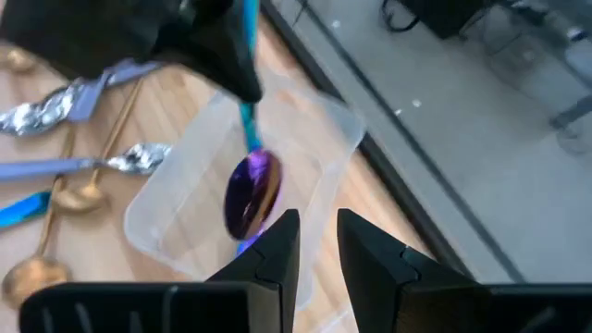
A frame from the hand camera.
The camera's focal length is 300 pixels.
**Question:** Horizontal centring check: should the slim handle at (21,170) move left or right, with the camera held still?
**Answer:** right

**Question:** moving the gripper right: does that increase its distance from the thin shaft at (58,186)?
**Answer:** yes

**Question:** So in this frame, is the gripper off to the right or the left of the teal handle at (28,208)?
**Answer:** right

